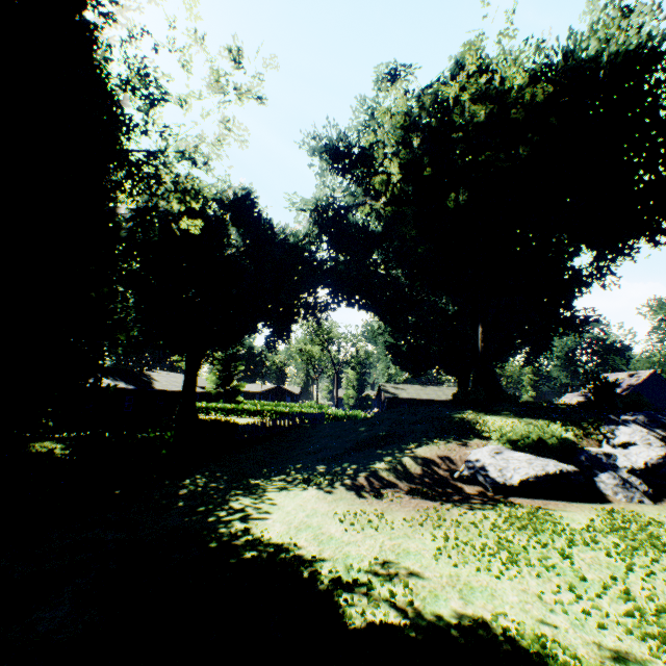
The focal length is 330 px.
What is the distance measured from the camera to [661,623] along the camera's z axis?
15.4 feet

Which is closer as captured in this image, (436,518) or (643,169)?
(436,518)

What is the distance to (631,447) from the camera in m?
13.1

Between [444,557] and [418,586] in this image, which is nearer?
[418,586]

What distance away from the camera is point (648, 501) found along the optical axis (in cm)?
1119

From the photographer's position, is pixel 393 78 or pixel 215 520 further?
pixel 393 78

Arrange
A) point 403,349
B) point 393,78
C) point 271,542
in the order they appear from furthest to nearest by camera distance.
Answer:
point 403,349, point 393,78, point 271,542

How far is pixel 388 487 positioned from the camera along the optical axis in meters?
11.2

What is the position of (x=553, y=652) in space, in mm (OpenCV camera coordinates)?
(2570, 3737, 3889)

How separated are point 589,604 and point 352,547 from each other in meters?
3.87

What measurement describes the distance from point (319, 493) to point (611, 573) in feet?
22.5

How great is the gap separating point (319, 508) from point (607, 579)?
6.08 metres

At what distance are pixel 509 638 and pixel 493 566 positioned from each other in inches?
86.4

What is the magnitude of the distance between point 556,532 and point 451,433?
8.29 m

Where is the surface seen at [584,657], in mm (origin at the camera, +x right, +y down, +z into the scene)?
(2926, 3774, 3877)

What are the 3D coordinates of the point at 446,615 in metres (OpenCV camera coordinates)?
(1.58, 3.91, 4.61)

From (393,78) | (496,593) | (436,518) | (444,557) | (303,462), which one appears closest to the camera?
(496,593)

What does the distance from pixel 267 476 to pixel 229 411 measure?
132 feet

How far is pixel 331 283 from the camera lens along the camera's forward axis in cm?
3098

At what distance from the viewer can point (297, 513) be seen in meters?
8.70

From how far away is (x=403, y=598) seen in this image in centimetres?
498

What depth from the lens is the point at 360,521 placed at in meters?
7.99

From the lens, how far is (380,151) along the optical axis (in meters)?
25.2
